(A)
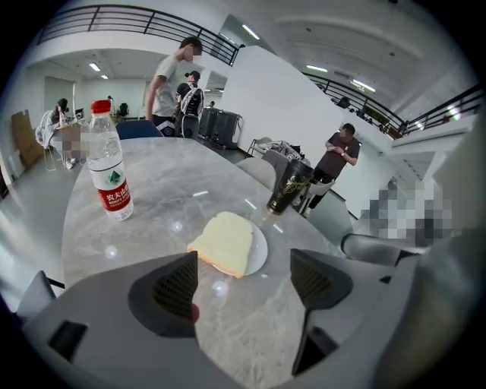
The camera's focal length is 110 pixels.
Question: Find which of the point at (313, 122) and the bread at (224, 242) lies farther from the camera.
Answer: point at (313, 122)

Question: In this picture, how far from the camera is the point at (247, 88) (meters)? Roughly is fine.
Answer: 2.6

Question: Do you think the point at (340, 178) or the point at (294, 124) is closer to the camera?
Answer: point at (294, 124)

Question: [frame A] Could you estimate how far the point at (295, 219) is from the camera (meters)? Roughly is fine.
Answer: 0.4

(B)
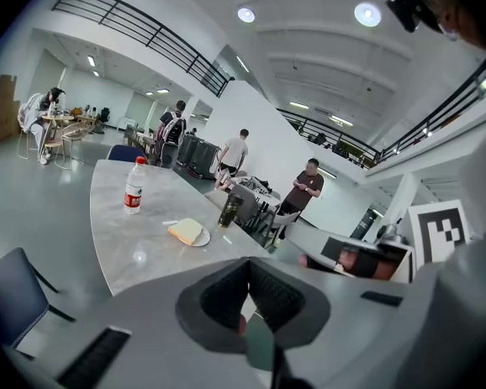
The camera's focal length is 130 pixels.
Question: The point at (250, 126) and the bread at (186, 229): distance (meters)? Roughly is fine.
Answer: 3.5

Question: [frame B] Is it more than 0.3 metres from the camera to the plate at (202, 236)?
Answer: yep

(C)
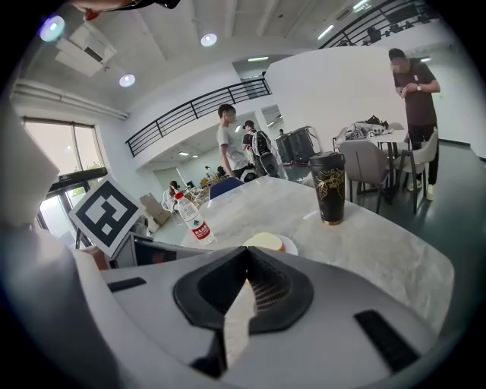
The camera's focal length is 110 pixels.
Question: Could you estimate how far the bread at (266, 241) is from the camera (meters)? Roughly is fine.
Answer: 0.3

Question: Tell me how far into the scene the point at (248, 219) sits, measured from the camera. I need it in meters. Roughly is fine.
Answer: 0.5

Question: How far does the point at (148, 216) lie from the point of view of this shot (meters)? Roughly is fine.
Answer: 3.2

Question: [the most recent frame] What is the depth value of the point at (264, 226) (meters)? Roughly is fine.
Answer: 0.4

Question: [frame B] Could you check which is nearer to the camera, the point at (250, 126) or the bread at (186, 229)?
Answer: bread at (186, 229)

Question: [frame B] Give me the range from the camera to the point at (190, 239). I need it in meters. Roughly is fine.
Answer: 0.4

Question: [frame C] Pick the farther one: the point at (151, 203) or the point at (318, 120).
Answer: point at (151, 203)

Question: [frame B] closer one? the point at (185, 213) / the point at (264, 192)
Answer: point at (185, 213)

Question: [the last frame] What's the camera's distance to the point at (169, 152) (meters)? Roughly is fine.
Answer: 3.8

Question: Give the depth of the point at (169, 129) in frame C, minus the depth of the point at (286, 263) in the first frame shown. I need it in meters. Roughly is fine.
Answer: 3.0

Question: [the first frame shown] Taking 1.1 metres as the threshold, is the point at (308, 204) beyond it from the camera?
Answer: yep

